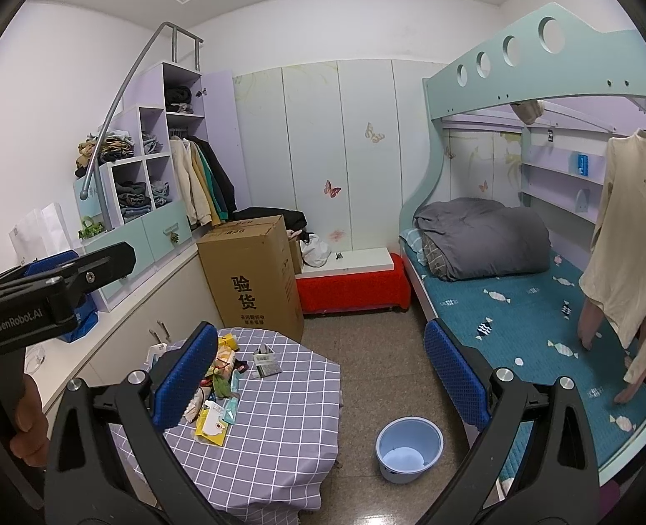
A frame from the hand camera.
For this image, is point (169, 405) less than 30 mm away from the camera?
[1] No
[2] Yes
[1] No
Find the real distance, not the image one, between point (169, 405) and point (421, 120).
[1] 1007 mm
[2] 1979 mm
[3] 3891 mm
[2] 1979 mm
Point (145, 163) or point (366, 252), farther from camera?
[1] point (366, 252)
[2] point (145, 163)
[1] point (366, 252)
